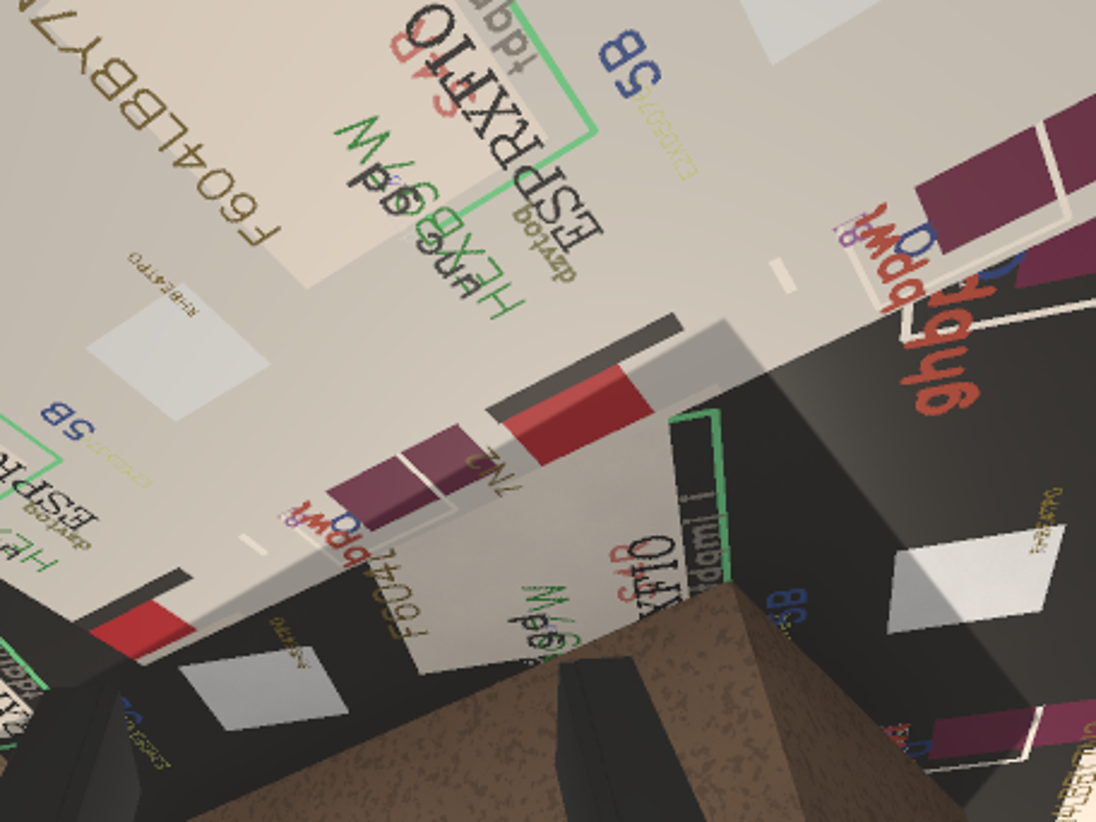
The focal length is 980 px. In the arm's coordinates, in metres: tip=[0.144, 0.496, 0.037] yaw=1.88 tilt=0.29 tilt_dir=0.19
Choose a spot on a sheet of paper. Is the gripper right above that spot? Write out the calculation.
Sheet of paper: at (328, 155)
Where the gripper would land: (361, 332)
Error right in the image ≈ -0.005 m
Error up in the image ≈ 0.045 m
Image right, in the arm's axes = (cos(yaw), sin(yaw)) = (cos(1.88), sin(1.88)) = (-0.304, 0.953)
Image up, in the arm's axes = (-sin(yaw), cos(yaw)) = (-0.953, -0.304)
Move = error right × image right + error up × image up = -0.005 × (-0.304, 0.953) + 0.045 × (-0.953, -0.304) = (-0.041, -0.018) m
Goal = tip + move = (0.144, 0.496) + (-0.041, -0.018) = (0.103, 0.478) m
Distance to move = √((-0.041)² + (-0.018)²) = 0.045 m
Lined up (within 0.02 m)? 0.045 ≥ 0.02, so no
